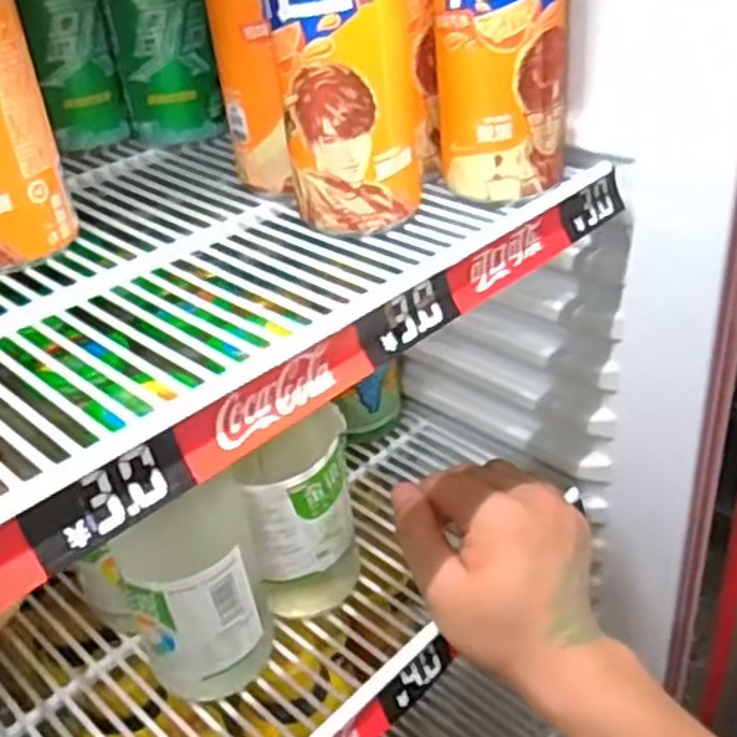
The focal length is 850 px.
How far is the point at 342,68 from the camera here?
1.091 ft

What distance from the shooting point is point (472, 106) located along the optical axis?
0.364m

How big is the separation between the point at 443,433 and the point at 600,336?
0.163 meters

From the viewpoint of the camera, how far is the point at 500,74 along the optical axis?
1.155 feet

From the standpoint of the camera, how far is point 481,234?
14.22 inches

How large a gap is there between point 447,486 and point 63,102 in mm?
299

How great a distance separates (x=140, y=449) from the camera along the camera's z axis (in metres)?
0.260

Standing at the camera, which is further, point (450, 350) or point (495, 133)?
point (450, 350)

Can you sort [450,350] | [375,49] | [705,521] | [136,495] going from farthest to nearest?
1. [450,350]
2. [705,521]
3. [375,49]
4. [136,495]

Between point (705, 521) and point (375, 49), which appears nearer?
point (375, 49)

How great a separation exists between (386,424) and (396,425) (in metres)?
0.010

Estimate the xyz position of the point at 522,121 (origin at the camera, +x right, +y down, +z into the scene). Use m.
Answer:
(0.067, -0.107, 0.362)

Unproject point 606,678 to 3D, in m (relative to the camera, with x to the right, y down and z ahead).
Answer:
(0.116, 0.150, 0.417)

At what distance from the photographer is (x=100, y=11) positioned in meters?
0.461

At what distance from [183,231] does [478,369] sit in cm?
22.3

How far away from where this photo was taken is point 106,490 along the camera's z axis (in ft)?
0.835

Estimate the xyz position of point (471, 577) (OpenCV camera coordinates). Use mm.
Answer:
(51, 102, 423)

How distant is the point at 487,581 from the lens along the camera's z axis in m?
0.422

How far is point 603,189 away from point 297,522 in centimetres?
22.0

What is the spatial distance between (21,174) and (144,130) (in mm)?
142

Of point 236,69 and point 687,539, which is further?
point 687,539

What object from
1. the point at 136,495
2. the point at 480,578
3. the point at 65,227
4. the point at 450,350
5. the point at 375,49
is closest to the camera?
the point at 136,495

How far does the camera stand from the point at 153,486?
10.36 inches
